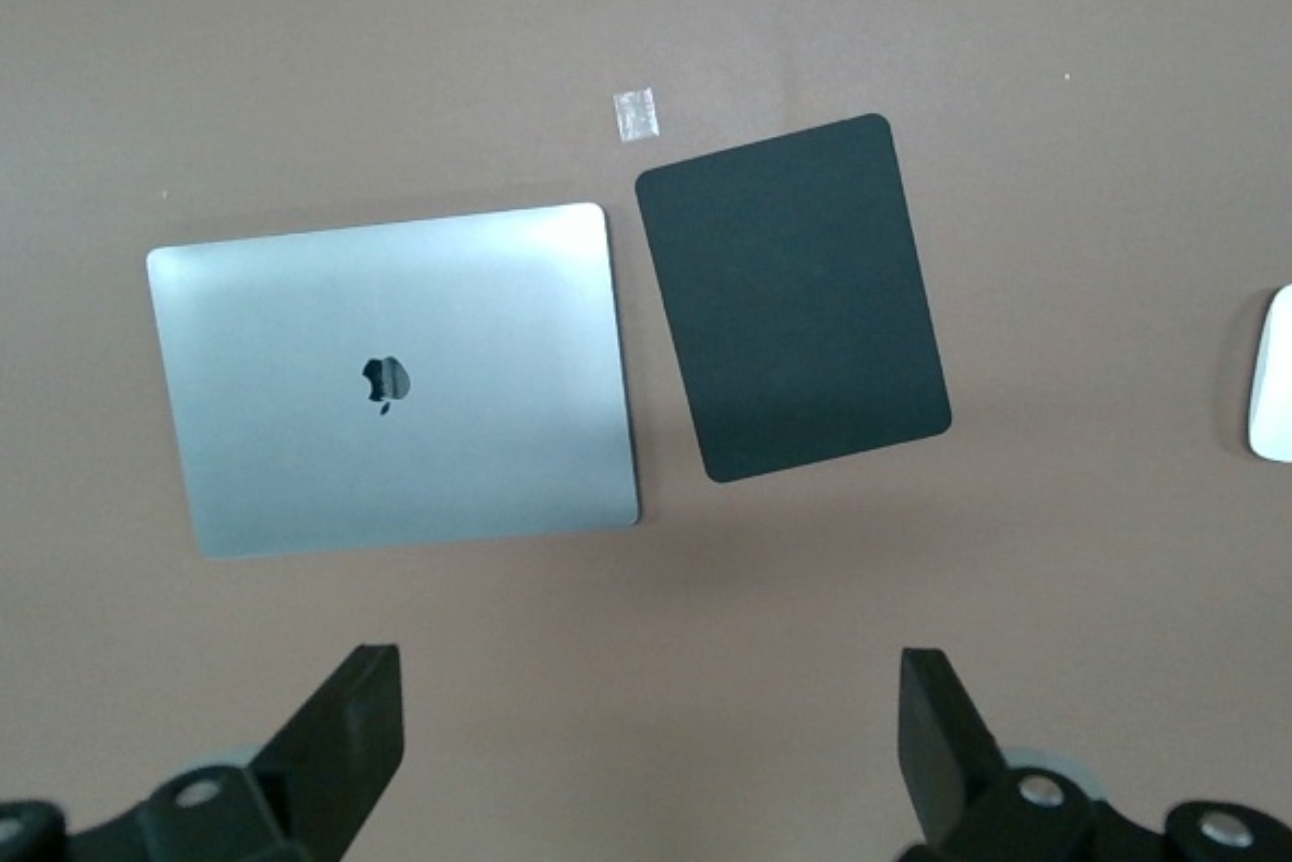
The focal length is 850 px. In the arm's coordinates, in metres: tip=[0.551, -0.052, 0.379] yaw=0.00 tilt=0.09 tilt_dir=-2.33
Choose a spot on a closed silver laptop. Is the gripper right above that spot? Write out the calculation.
Closed silver laptop: at (393, 380)
Where the gripper would land: (726, 351)
Error right in the image ≈ -0.215 m
Error up in the image ≈ -0.015 m
Image right, in the arm's axes = (cos(yaw), sin(yaw)) = (cos(0.00), sin(0.00)) = (1.000, 0.000)
Image up, in the arm's axes = (-sin(yaw), cos(yaw)) = (0.000, 1.000)
Move = error right × image right + error up × image up = -0.215 × (1.000, 0.000) + (-0.015) × (0.000, 1.000) = (-0.215, -0.015) m
Target = tip + move = (0.551, -0.052) + (-0.215, -0.015) = (0.336, -0.067) m
Distance to move = √((-0.215)² + (-0.015)²) = 0.216 m
Lined up (within 0.02 m)? 0.216 ≥ 0.02, so no
